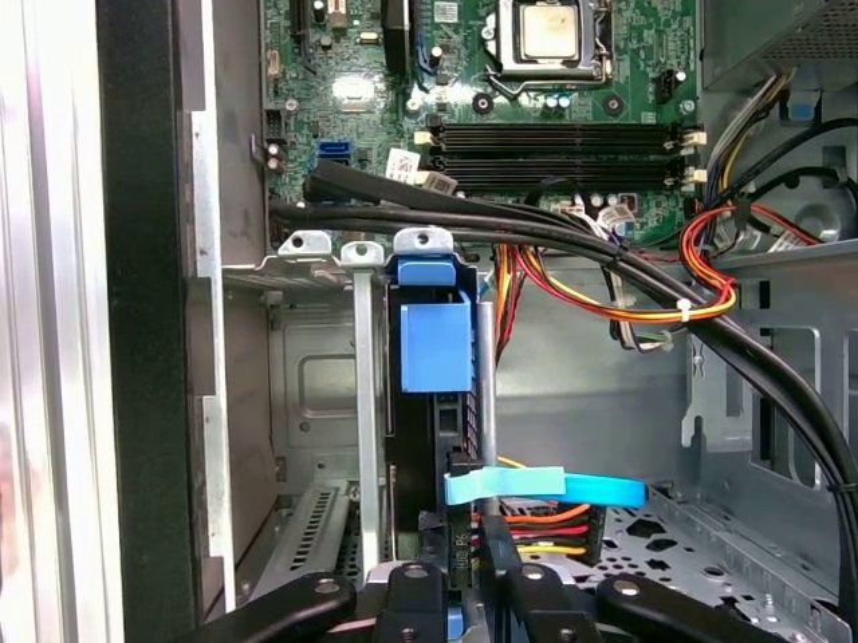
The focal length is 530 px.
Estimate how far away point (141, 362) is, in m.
0.134
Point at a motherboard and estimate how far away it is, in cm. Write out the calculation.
Position in the image: (487, 99)
Edges: (264, 122), (696, 122)
Apparent size = 696 - 264 = 432 px
Actual size ≈ 24.3 cm
Depth = focal length * actual size / apparent size = 530 * 24.3 / 432 = 29.8 cm
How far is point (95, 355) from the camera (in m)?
0.302
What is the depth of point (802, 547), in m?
0.235
